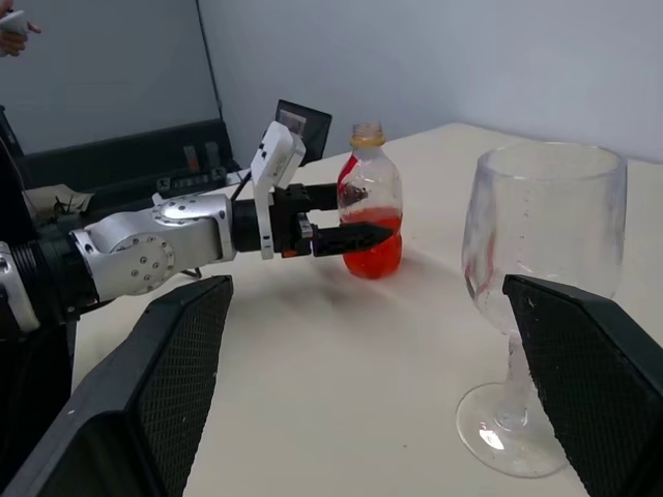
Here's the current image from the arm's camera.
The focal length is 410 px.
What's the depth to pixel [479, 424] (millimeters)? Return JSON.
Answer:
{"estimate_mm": 269}
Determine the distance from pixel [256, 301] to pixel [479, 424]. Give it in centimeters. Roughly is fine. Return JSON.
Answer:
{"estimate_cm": 23}
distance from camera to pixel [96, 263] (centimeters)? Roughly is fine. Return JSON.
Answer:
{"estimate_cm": 30}
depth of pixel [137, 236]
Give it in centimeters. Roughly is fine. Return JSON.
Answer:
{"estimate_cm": 32}
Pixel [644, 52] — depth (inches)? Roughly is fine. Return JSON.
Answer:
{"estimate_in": 23}
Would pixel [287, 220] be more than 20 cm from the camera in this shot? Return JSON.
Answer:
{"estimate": true}
